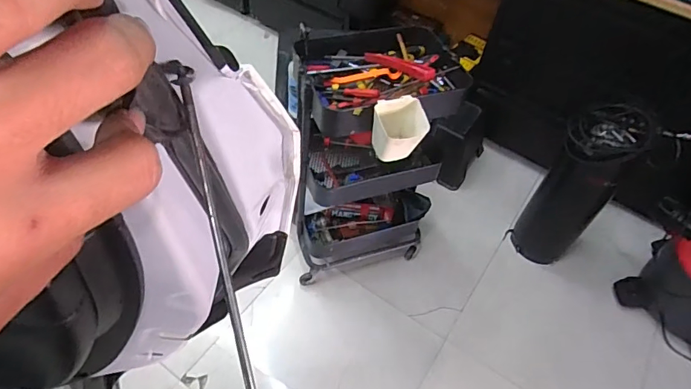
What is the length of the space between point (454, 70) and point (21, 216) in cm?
124.3

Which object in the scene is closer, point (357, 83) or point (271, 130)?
point (271, 130)

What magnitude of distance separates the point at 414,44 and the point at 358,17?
108.6 cm

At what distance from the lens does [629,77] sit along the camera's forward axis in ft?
5.538

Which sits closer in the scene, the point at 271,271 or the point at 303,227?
the point at 271,271

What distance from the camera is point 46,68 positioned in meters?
0.112

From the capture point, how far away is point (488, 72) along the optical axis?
2.065 metres

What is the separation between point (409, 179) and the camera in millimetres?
1431

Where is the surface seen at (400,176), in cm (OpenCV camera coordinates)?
(16.7, -5.4, 141.4)

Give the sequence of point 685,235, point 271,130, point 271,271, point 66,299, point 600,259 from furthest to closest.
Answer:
point 600,259 > point 685,235 > point 271,271 > point 271,130 > point 66,299

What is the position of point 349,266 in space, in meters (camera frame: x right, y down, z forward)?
(0.014, 0.258, 1.685)

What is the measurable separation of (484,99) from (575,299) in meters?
0.940

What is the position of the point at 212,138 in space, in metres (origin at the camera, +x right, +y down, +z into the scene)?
(-0.076, -0.032, 0.267)

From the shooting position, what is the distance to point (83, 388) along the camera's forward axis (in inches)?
32.85

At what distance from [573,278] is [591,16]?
0.982 m

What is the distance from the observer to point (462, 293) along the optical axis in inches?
66.41

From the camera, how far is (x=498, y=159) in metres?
2.158

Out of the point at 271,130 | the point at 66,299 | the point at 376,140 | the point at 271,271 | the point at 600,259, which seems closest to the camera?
the point at 66,299

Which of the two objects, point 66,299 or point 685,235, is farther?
point 685,235

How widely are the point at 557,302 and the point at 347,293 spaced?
2.524ft

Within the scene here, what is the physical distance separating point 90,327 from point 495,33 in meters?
2.006

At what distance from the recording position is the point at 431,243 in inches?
68.59

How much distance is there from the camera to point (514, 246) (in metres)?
1.833
